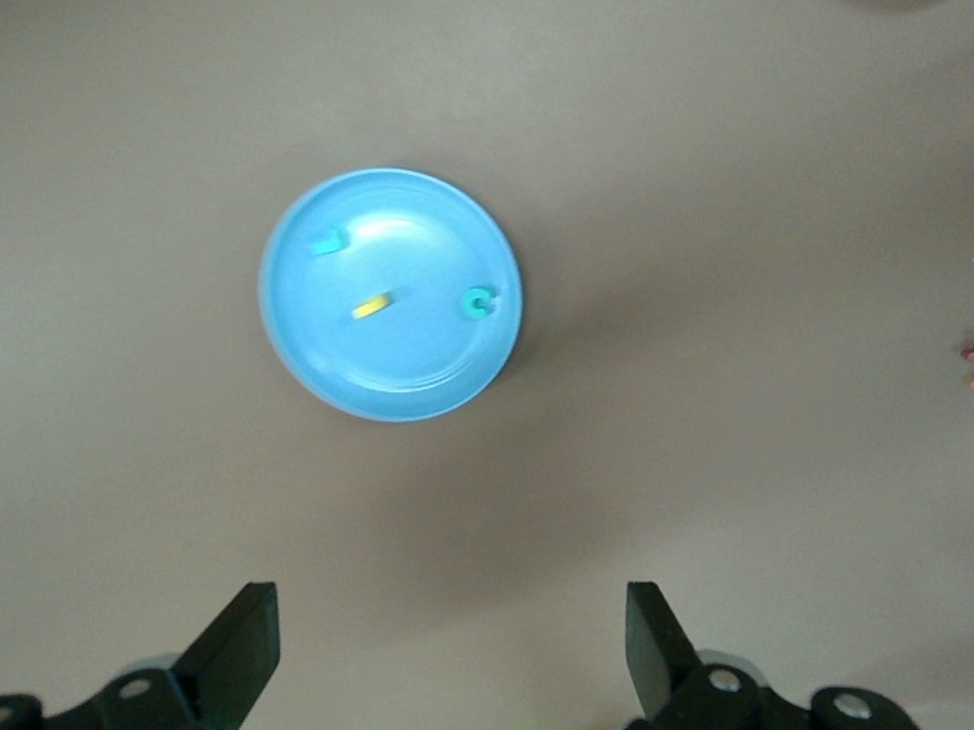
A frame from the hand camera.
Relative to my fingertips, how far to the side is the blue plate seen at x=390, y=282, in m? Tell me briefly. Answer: Just about 0.070 metres to the left.
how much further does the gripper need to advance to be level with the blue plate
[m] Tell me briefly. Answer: About 0.310 metres, forward only.
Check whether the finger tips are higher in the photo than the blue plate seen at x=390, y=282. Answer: No.
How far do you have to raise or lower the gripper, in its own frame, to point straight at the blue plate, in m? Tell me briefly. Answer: Estimate: 0.106 metres up.
